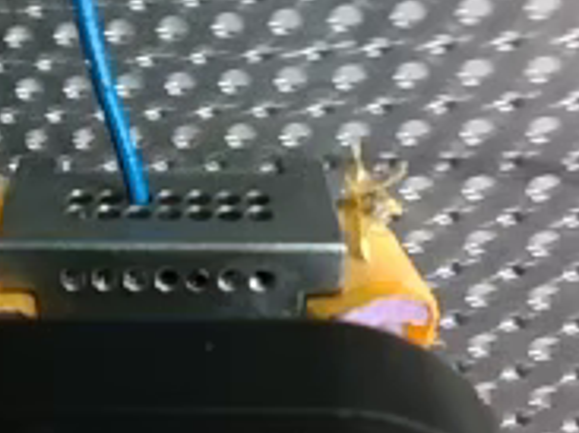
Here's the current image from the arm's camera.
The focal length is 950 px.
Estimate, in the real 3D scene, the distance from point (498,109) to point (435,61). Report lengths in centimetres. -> About 2.7 cm
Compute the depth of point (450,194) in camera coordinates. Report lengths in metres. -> About 0.359 m
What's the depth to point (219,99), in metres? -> About 0.362 m
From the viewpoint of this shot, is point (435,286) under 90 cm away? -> Yep
